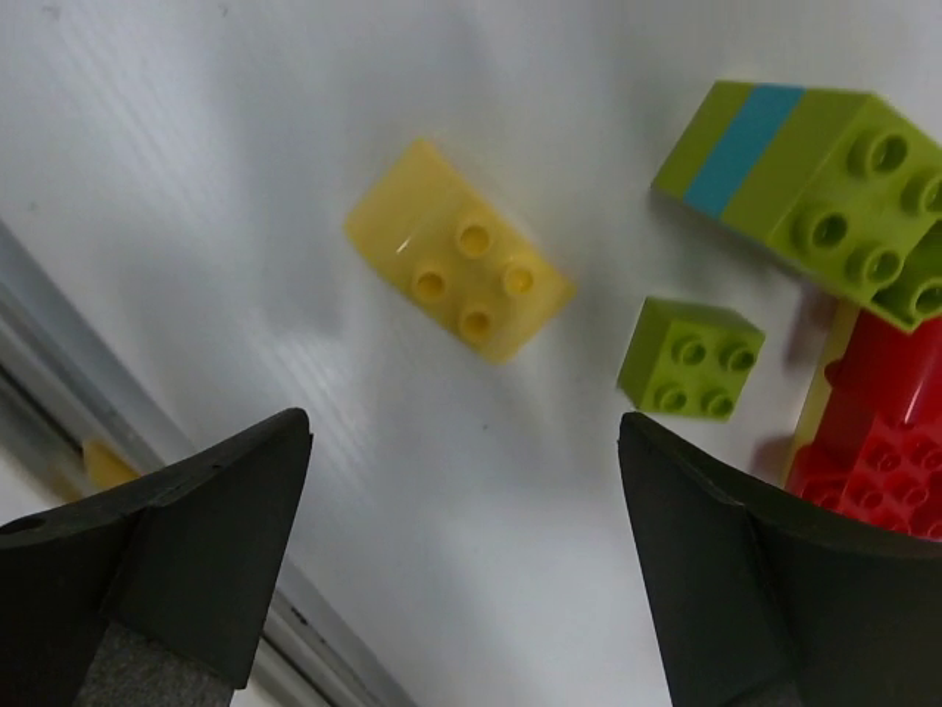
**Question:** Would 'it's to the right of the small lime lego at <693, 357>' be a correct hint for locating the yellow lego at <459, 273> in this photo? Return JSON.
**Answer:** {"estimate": "no"}

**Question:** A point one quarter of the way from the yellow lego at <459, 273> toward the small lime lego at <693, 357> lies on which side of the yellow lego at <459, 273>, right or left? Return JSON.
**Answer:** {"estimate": "right"}

